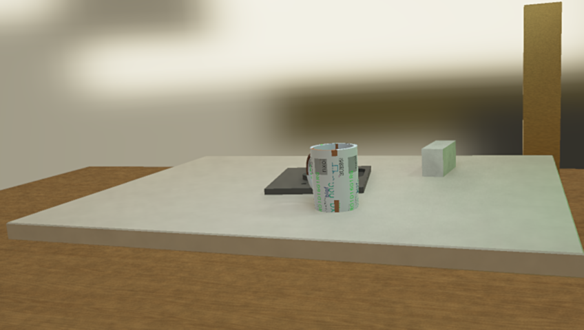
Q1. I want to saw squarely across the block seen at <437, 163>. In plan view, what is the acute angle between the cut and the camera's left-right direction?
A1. 28 degrees

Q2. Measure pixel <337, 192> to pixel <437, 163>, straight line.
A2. 30.5 centimetres

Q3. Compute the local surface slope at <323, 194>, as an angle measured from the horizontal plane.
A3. 88 degrees

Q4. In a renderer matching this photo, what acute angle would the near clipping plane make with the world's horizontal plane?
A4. 80 degrees

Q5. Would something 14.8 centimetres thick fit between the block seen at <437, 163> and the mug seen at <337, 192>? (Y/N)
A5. Y

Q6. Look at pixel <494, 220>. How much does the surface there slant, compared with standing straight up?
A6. 90 degrees

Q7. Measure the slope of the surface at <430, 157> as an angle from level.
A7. 90 degrees

